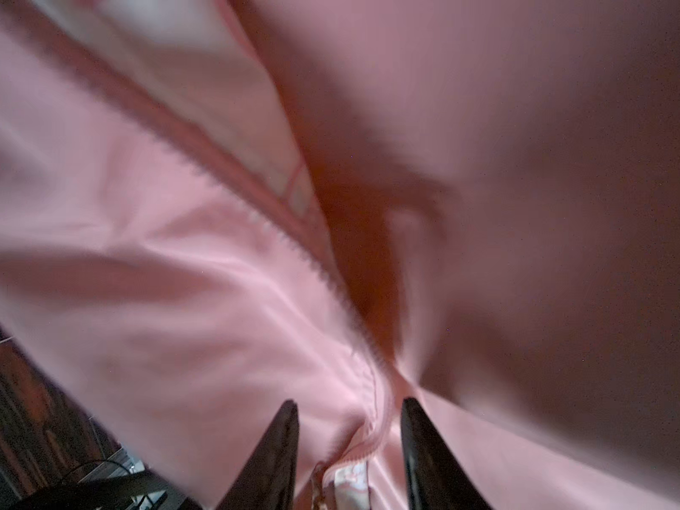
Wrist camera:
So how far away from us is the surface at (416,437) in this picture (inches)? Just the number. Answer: 2.7
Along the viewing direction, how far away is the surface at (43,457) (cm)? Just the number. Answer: 52.0
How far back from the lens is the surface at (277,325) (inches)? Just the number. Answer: 4.7
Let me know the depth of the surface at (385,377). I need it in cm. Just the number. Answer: 10.7
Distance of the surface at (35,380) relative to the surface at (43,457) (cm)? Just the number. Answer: 16.3
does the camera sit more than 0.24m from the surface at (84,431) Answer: Yes.
